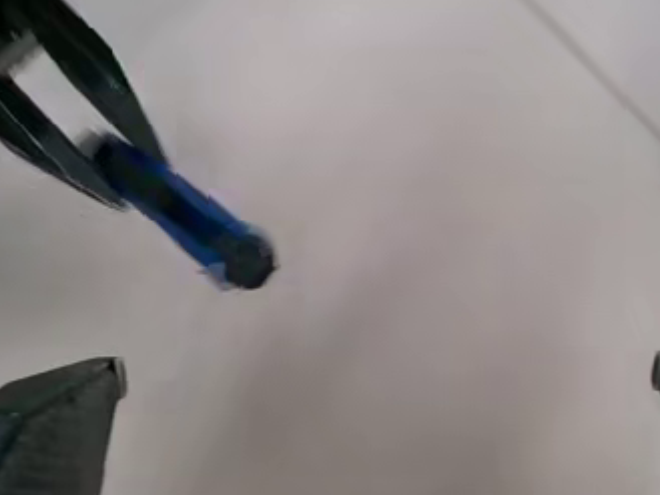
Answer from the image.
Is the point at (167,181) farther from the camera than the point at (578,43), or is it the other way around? The point at (578,43).
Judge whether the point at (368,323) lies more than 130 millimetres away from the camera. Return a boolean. True
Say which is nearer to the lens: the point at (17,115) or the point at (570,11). The point at (17,115).
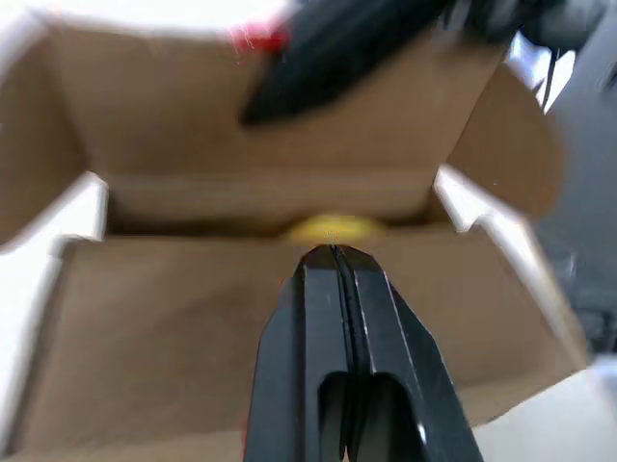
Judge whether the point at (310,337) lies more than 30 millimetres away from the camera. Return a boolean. True
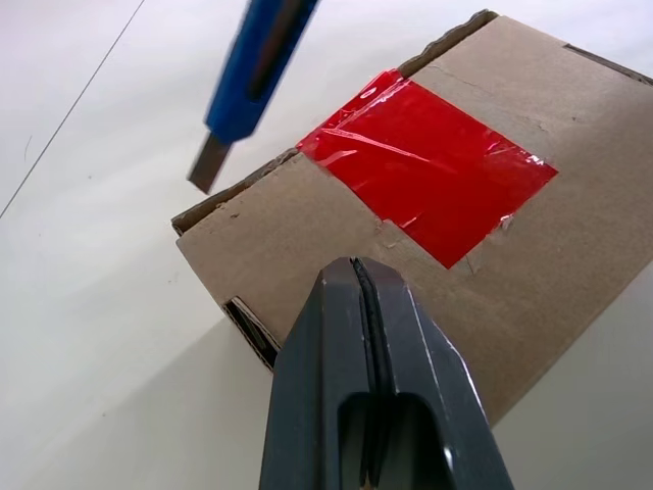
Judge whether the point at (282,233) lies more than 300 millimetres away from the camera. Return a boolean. False
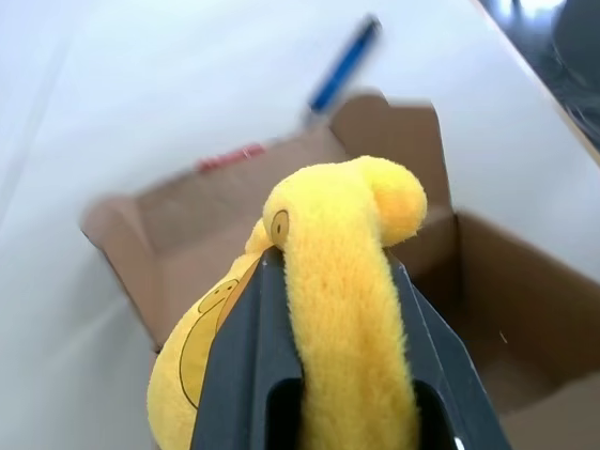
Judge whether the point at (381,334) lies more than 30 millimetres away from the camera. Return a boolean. True
